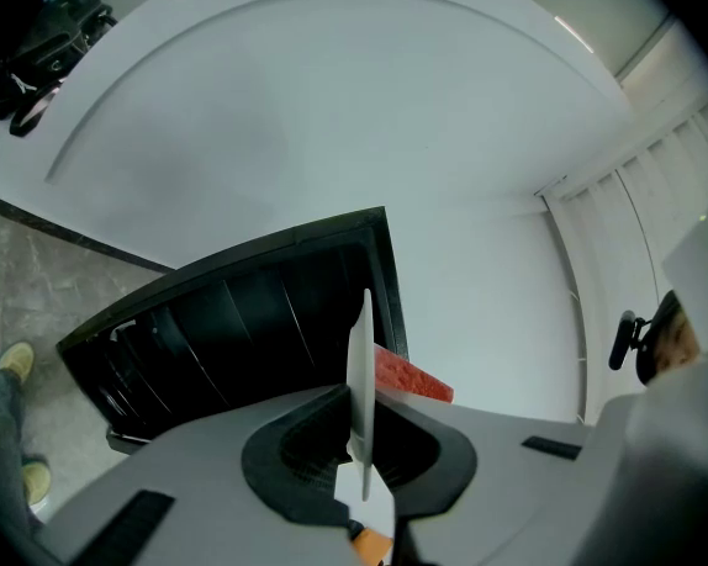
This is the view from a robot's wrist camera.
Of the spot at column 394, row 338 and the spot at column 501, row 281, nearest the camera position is the spot at column 394, row 338.
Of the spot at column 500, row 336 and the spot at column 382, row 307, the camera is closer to the spot at column 382, row 307.
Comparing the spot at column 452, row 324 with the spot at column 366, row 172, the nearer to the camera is the spot at column 366, row 172.
